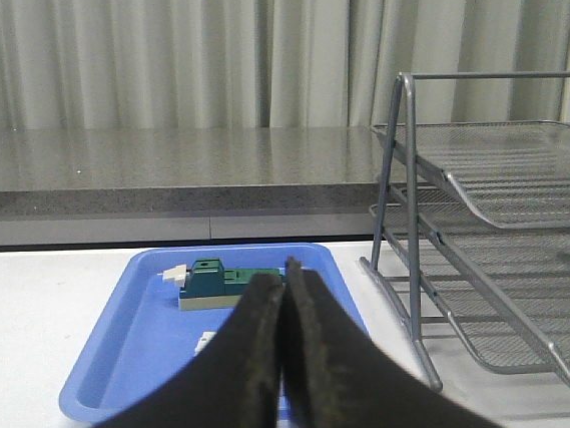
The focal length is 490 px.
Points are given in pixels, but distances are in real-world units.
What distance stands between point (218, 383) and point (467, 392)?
43.8cm

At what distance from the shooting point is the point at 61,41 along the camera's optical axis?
1.23 meters

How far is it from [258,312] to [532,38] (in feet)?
4.42

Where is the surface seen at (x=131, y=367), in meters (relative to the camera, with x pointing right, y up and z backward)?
(-0.147, -0.147, -0.481)

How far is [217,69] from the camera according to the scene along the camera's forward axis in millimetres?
1239

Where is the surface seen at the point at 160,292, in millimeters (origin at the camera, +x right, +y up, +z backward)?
(-157, -98, -626)

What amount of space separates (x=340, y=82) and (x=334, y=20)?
0.15 meters

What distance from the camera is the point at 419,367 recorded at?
1.599 ft

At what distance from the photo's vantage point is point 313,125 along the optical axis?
1.25 m

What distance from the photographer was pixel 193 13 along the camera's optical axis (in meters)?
1.17

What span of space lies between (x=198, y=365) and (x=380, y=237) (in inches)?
22.98

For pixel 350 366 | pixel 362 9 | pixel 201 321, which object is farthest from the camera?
pixel 362 9

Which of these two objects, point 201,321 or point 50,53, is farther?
point 50,53

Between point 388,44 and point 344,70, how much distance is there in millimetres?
121

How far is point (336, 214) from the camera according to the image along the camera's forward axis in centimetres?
77.1

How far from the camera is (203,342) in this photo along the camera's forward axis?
45.6cm

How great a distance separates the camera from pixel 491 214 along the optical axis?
40.8cm

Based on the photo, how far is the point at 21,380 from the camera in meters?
0.47

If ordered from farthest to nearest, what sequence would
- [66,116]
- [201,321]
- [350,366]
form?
[66,116], [201,321], [350,366]

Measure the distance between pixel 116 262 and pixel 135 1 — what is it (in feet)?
2.46

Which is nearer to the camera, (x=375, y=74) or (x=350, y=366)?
(x=350, y=366)

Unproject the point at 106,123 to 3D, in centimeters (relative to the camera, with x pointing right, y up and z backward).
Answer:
(-47.2, 23.9, -129.5)

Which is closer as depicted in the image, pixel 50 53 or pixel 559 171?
pixel 559 171
